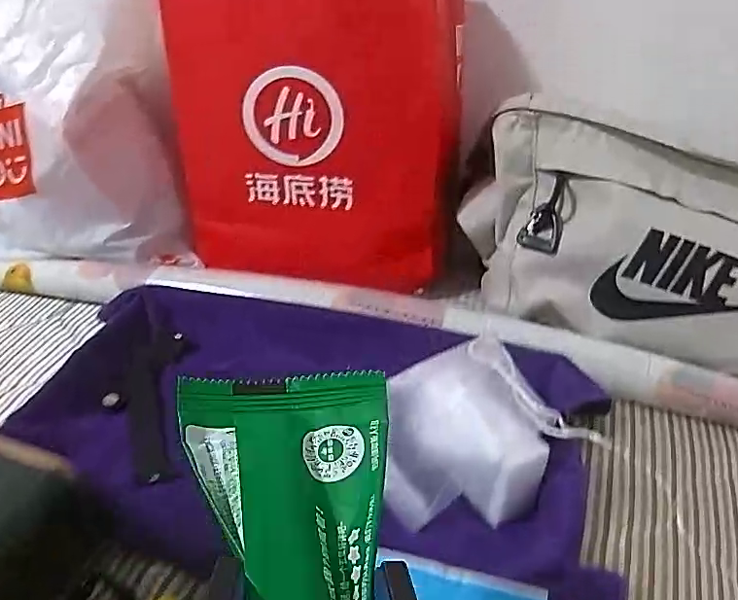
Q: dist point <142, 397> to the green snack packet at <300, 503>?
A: 31.0cm
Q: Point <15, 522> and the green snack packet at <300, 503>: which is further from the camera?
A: Point <15, 522>
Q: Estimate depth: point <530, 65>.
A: 50.9cm
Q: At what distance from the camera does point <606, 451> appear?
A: 37.4cm
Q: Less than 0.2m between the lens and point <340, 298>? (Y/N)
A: N
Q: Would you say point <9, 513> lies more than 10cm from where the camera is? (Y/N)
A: Y
